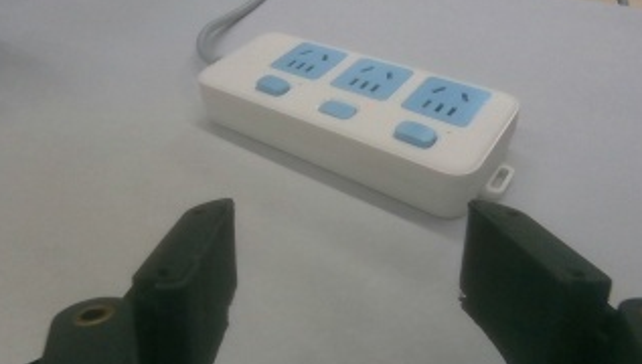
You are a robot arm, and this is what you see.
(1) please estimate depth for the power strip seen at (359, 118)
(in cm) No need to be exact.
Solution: 21 cm
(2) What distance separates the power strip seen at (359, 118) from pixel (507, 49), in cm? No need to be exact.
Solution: 16 cm
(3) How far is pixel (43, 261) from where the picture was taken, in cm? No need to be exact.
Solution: 20 cm
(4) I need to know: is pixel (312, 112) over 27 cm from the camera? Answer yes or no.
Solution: no
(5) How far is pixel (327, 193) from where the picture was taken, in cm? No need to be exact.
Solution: 22 cm
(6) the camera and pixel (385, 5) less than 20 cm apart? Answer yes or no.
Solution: no
